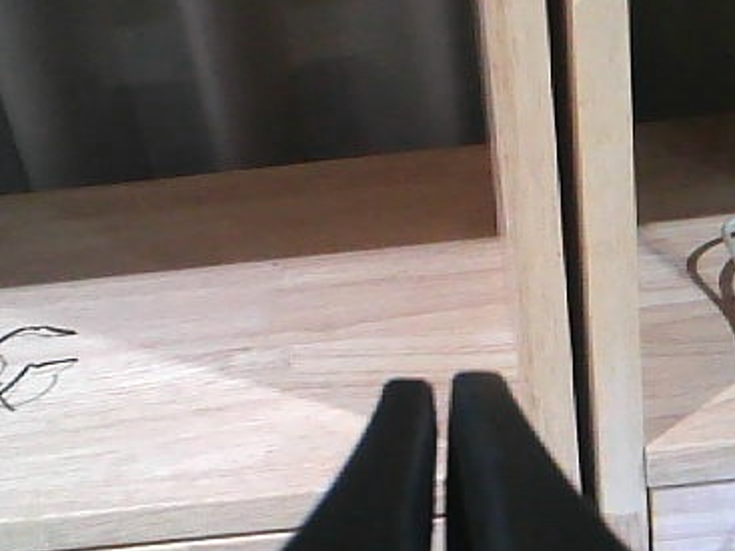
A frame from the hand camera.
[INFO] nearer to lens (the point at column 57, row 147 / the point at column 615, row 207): the point at column 615, row 207
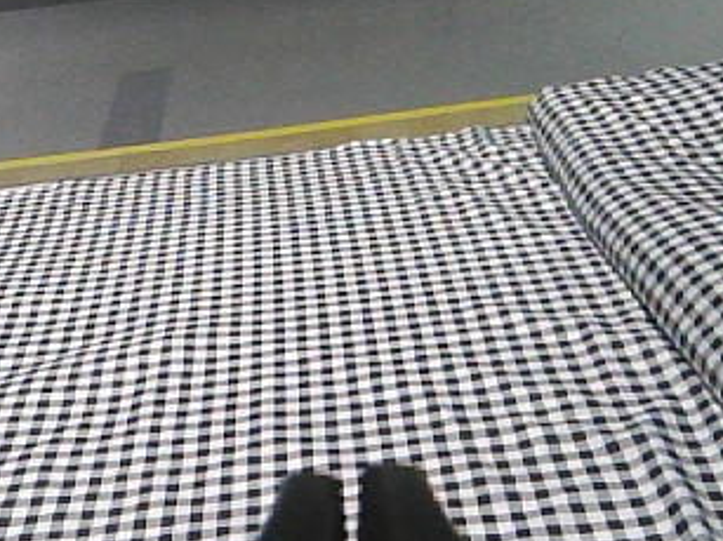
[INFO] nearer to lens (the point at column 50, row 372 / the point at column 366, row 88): the point at column 50, row 372
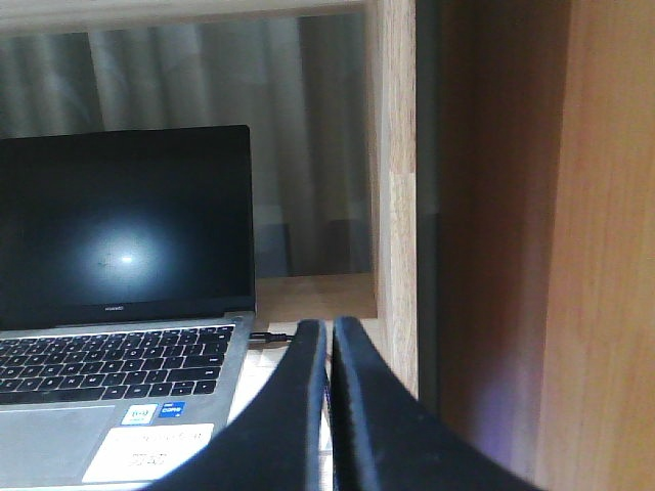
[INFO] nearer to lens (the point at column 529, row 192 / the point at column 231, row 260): the point at column 529, row 192
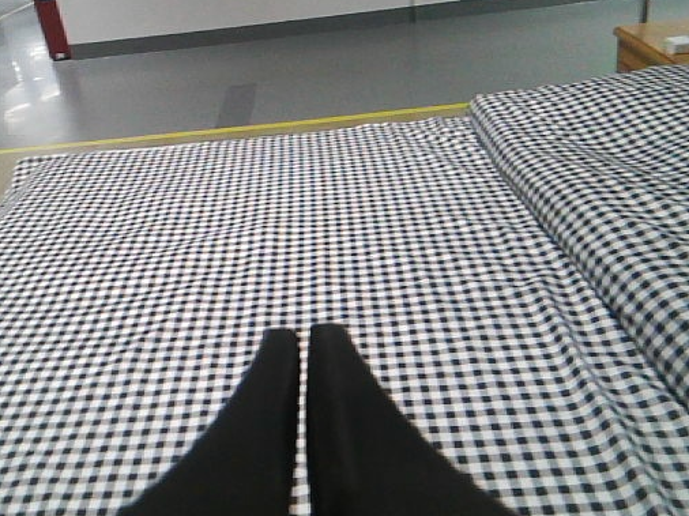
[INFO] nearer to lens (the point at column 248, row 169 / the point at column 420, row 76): the point at column 248, row 169
